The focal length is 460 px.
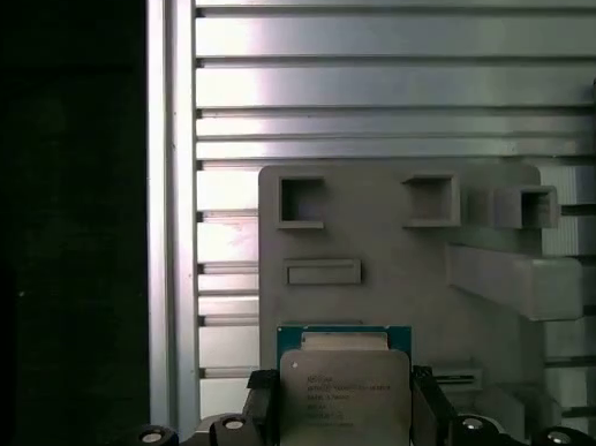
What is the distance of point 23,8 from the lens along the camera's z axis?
1.19 m

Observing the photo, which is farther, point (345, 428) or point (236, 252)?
point (236, 252)

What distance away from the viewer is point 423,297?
0.35m

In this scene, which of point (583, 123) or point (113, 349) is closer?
point (583, 123)

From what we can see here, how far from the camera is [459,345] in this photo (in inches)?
13.66

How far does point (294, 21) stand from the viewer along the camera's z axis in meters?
0.35

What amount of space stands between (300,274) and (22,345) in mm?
1144

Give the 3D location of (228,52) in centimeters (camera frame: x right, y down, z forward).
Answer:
(-5.4, -13.3, 35.3)

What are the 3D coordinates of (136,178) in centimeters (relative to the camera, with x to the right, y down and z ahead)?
(-41.7, -11.7, 119.6)

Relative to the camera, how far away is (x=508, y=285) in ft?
0.75

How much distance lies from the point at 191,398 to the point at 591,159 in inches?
14.39

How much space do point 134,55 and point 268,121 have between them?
3.263 feet

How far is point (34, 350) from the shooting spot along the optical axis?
1.19 m

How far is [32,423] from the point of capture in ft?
3.92

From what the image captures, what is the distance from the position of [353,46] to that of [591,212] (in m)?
0.23

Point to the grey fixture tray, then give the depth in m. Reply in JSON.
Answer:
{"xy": [386, 227], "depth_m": 0.347}

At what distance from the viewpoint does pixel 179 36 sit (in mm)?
353

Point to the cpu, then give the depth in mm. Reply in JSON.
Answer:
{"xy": [342, 405], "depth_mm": 148}

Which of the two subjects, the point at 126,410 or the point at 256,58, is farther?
the point at 126,410
